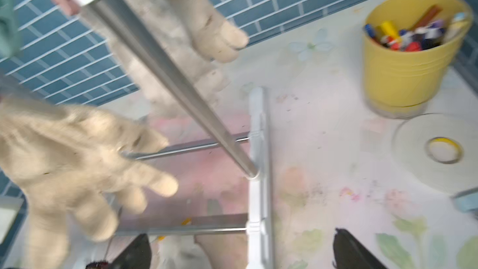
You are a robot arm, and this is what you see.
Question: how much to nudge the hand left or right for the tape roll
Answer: right 31.1 centimetres

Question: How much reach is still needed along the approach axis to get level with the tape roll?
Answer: around 21.6 centimetres

